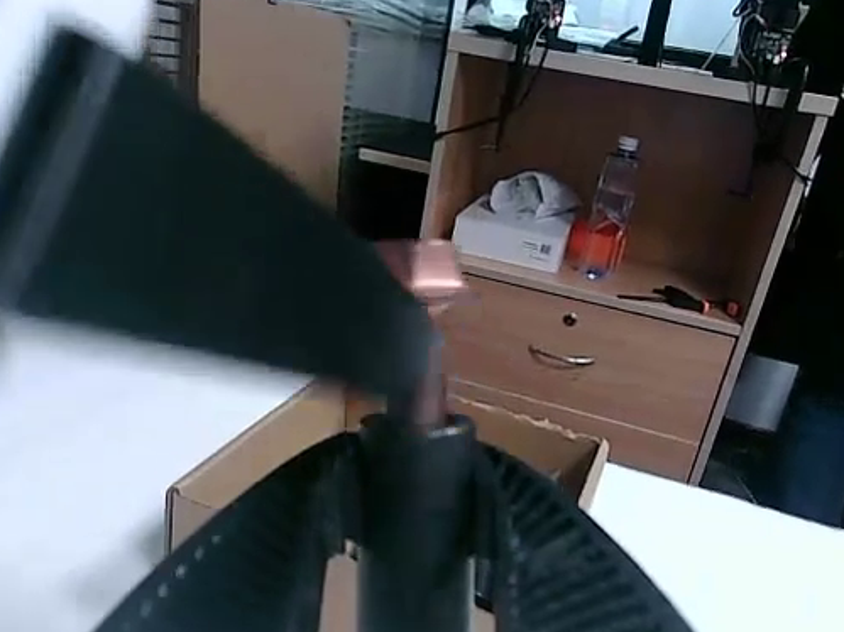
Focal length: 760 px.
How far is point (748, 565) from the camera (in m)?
0.396
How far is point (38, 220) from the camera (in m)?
0.059
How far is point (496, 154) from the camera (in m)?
1.394
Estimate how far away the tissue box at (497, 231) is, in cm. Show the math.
True size ≈ 18.1 cm
Endpoints: (455, 224), (565, 243)
Apparent size = √((565 − 455)² + (243 − 224)²) = 112 px
Distance = focal length × true size ÷ apparent size = 760 × 18.1 ÷ 112 = 122.8 cm
